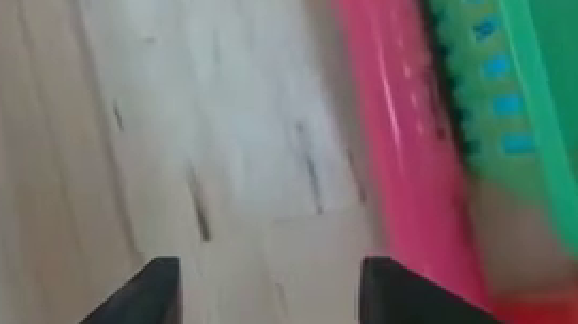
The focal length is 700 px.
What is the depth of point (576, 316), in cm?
11.5
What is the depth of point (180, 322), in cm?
9.6
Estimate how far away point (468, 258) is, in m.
0.143
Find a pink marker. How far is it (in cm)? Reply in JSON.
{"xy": [387, 94], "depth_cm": 14.4}
